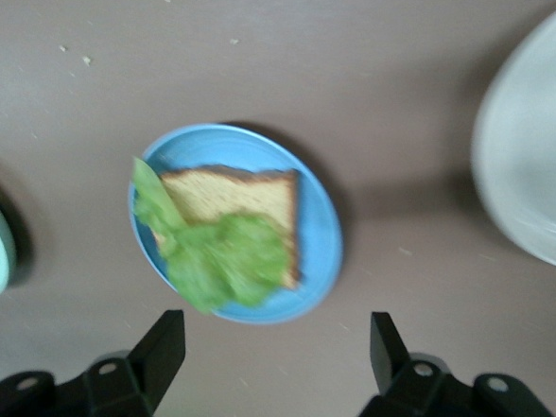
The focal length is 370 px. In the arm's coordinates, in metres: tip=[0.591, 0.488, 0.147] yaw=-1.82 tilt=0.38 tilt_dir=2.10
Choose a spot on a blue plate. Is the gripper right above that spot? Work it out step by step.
Blue plate: at (192, 147)
Where the gripper would land: (334, 209)
Gap right in the image ≈ -0.113 m
Gap up in the image ≈ 0.043 m
Image right, in the arm's axes = (cos(yaw), sin(yaw)) = (cos(-1.82), sin(-1.82)) = (-0.247, -0.969)
Image up, in the arm's axes = (-sin(yaw), cos(yaw)) = (0.969, -0.247)
Move = gap right × image right + gap up × image up = -0.113 × (-0.247, -0.969) + 0.043 × (0.969, -0.247) = (0.070, 0.099) m
Goal = tip + move = (0.591, 0.488) + (0.070, 0.099) = (0.661, 0.587) m
Distance to move = √(0.070² + 0.099²) = 0.121 m
Lined up (within 0.02 m)? 0.121 ≥ 0.02, so no
